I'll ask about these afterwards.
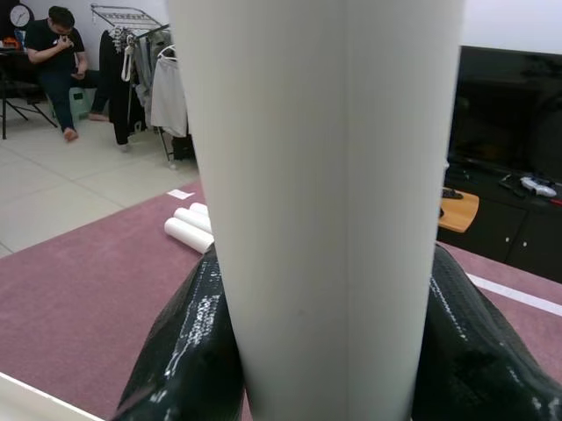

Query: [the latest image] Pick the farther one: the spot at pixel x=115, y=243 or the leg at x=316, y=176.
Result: spot at pixel x=115, y=243
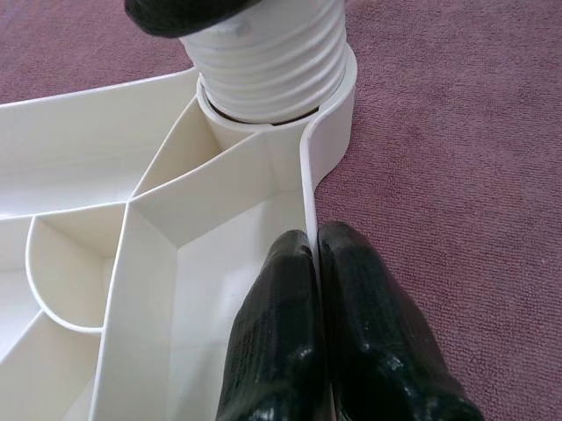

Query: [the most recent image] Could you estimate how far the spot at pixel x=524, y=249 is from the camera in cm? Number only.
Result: 11.8
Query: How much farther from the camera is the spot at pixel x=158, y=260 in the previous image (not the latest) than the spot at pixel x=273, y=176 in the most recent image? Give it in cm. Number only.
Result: 33.4
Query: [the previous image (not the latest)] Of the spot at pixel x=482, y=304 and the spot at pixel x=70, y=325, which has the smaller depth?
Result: spot at pixel x=482, y=304
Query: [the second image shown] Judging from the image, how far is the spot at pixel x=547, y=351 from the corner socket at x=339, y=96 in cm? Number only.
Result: 10.0
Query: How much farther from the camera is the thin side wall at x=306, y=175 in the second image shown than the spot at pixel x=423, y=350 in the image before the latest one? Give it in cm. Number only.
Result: 5.4
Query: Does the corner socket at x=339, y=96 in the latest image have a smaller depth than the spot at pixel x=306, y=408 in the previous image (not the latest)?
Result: no
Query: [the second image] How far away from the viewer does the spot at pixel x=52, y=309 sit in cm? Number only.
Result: 12.8
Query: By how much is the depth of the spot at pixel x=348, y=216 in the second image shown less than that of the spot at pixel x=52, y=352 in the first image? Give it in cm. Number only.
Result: 20.5
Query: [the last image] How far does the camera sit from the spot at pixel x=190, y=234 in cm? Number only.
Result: 15.4
